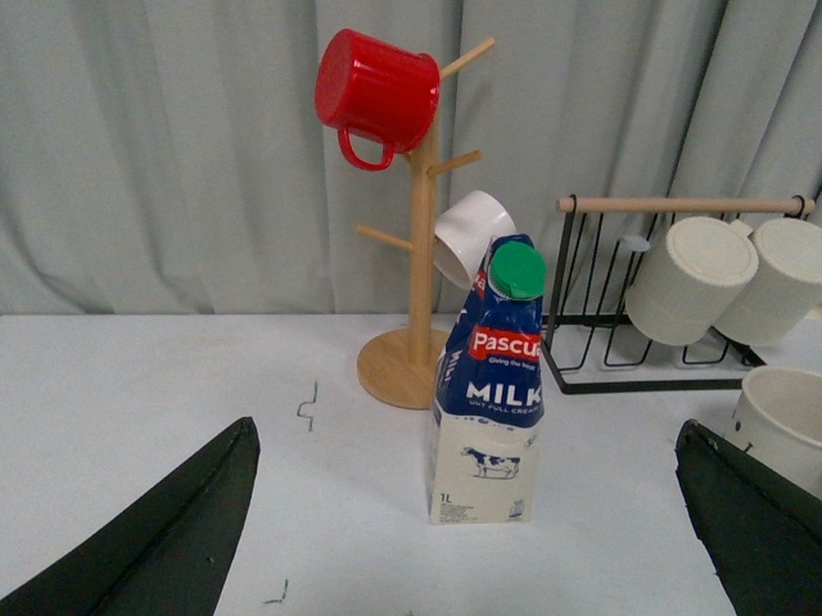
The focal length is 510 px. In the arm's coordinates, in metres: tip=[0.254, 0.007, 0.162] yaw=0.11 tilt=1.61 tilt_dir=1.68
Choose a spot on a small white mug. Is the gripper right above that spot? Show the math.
Small white mug: pixel (478, 218)
Spot straight below the gripper: below the picture
Gap right in the picture ≈ 0.056 m
Gap up in the picture ≈ 0.370 m
Picture right, in the arm's axes = (cos(yaw), sin(yaw)) = (cos(0.11), sin(0.11)) = (0.994, 0.110)
Picture up, in the arm's axes = (-sin(yaw), cos(yaw)) = (-0.110, 0.994)
Move = gap right · picture right + gap up · picture up = 0.056 · (0.994, 0.110) + 0.370 · (-0.110, 0.994) = (0.015, 0.374) m
New position = tip + move = (0.254, 0.007) + (0.015, 0.374) = (0.269, 0.381) m
Length of the move = √(0.015² + 0.374²) = 0.374 m
Lined up (within 0.02 m)? 0.374 ≥ 0.02, so no
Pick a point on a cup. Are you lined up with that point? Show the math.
Cup: pixel (378, 89)
Spot straight below the gripper: below the picture
Gap right in the picture ≈ -0.032 m
Gap up in the picture ≈ 0.293 m
Picture right, in the arm's axes = (cos(yaw), sin(yaw)) = (cos(0.11), sin(0.11)) = (0.994, 0.110)
Picture up, in the arm's axes = (-sin(yaw), cos(yaw)) = (-0.110, 0.994)
Move = gap right · picture right + gap up · picture up = -0.032 · (0.994, 0.110) + 0.293 · (-0.110, 0.994) = (-0.064, 0.288) m
New position = tip + move = (0.254, 0.007) + (-0.064, 0.288) = (0.190, 0.295) m
Length of the move = √((-0.064)² + 0.288²) = 0.295 m
Lined up (within 0.02 m)? 0.295 ≥ 0.02, so no
